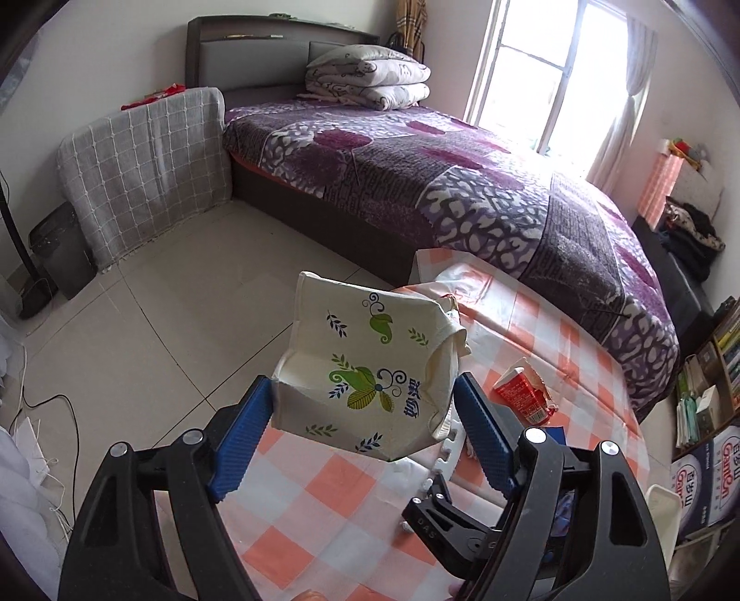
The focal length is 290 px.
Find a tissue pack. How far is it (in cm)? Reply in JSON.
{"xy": [370, 370], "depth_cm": 12.2}
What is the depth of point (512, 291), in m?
0.52
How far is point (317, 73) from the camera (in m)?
1.24
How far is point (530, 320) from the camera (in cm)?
46.0
